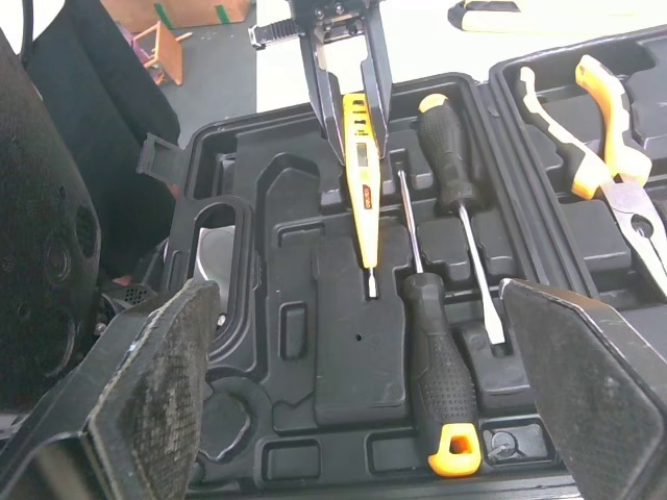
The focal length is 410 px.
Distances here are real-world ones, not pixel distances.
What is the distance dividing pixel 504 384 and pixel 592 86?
17.6 centimetres

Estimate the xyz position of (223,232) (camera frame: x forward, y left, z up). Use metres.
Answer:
(0.234, 0.063, 0.011)

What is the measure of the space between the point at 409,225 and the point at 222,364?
113mm

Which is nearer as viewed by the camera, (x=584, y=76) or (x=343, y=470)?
(x=343, y=470)

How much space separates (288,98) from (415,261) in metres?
0.18

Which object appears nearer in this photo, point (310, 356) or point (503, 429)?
point (503, 429)

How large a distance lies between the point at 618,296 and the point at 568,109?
0.353 ft

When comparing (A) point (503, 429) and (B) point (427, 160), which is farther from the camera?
(B) point (427, 160)

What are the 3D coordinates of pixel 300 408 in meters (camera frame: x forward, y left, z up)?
(0.178, 0.014, -0.069)

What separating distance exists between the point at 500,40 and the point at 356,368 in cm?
25.6

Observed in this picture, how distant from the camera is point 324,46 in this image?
0.23 m

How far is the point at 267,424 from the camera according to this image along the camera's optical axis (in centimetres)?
17.7

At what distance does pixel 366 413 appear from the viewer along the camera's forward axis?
0.553 ft

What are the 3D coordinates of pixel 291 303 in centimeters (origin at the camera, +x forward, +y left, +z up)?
(20.7, 2.1, -2.6)

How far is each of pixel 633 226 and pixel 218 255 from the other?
20.3 centimetres

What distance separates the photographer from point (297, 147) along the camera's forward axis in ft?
0.83

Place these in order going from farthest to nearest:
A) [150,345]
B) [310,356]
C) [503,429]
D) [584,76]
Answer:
[584,76] → [310,356] → [503,429] → [150,345]

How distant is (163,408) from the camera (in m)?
0.07

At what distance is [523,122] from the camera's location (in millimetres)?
218

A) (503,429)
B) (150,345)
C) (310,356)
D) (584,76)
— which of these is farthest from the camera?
(584,76)

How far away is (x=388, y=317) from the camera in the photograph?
0.19m

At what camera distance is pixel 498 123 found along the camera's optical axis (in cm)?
22.0

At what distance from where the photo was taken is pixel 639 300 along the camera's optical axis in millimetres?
170
